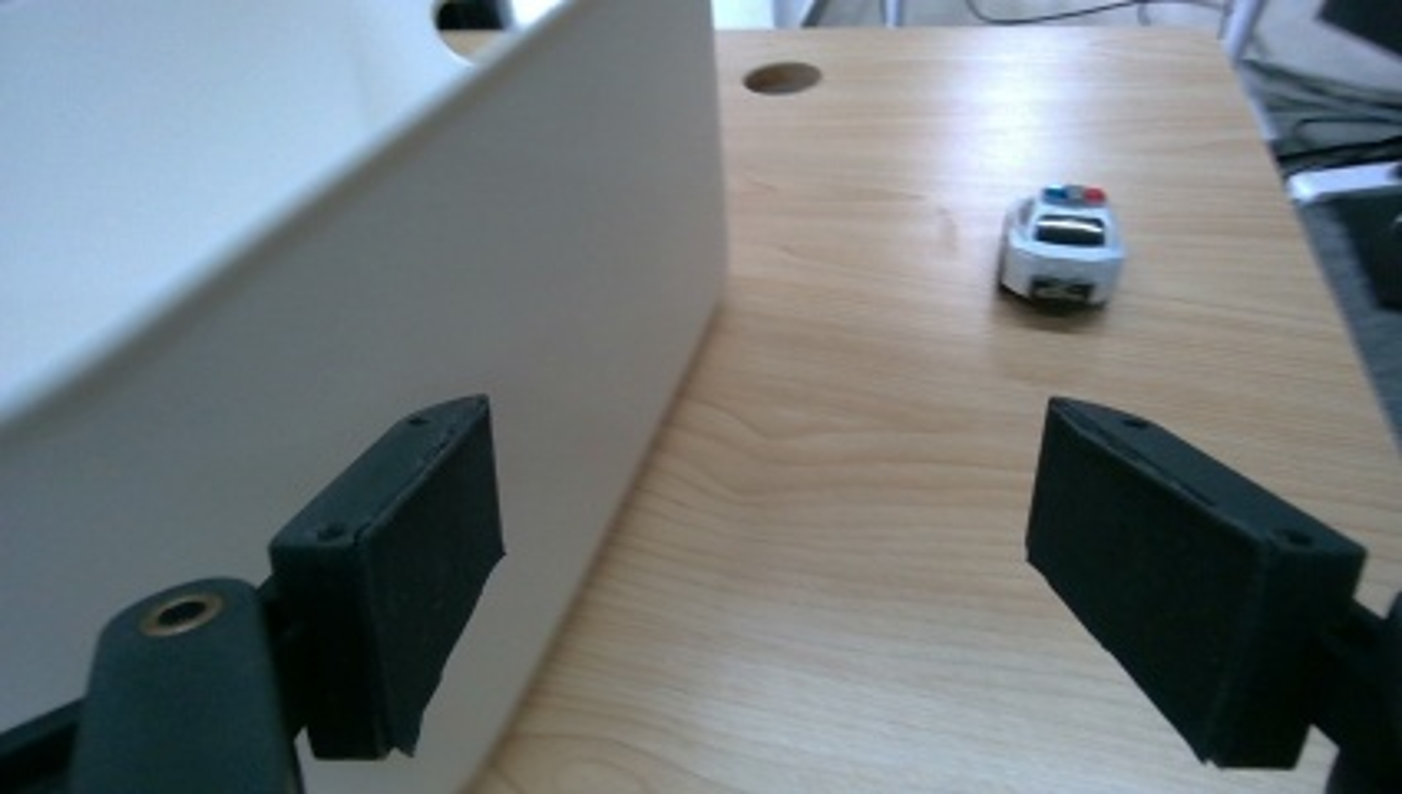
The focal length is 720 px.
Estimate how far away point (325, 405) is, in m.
0.094
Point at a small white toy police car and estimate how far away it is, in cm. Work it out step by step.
Position in the image: (1063, 253)
Opposite edges: (1061, 186), (1061, 302)
Size in the image = 302 − 186 = 116 px
Physical size ≈ 4.3 cm
Distance = focal length × physical size ÷ size in the image = 720 × 4.3 ÷ 116 = 26.7 cm
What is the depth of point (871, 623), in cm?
19.7
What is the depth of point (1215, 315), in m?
0.263
